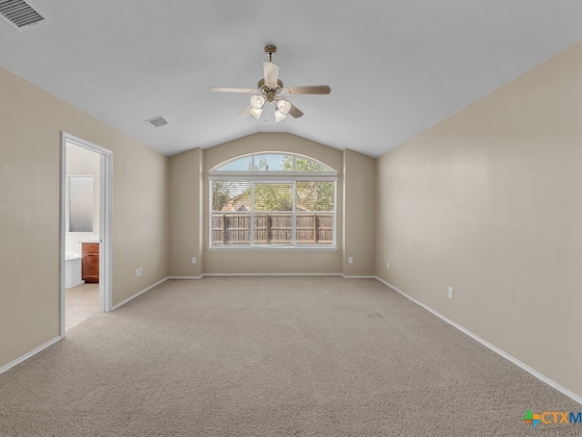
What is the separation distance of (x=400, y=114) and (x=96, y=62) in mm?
3410

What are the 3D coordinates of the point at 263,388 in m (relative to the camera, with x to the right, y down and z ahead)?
(-0.20, 1.20, 2.20)

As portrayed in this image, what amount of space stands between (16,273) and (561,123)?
438cm

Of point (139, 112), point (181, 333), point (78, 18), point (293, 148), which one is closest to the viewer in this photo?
point (78, 18)

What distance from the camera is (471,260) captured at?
10.8 feet

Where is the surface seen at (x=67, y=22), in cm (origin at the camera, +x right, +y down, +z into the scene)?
(-158, -138, 212)

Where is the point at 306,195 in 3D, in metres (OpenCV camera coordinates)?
(0.30, -0.49, 6.51)

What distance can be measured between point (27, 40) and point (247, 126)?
12.0 ft

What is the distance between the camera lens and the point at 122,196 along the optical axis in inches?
167

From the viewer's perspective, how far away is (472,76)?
2.87 m

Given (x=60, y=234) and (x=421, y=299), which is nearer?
(x=60, y=234)

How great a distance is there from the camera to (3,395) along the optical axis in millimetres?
2018

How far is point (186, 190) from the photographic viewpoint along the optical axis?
602cm

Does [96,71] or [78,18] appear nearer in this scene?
[78,18]

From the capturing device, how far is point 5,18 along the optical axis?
1.96m

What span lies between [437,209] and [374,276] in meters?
2.61

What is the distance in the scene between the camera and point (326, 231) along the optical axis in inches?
258

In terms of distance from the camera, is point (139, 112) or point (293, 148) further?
point (293, 148)

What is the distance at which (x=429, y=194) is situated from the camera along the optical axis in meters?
4.19

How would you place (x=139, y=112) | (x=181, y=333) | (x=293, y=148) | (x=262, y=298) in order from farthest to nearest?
(x=293, y=148)
(x=262, y=298)
(x=139, y=112)
(x=181, y=333)

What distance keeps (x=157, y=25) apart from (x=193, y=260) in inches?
174

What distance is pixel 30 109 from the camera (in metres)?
2.66

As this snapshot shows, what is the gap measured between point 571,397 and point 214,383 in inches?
96.3
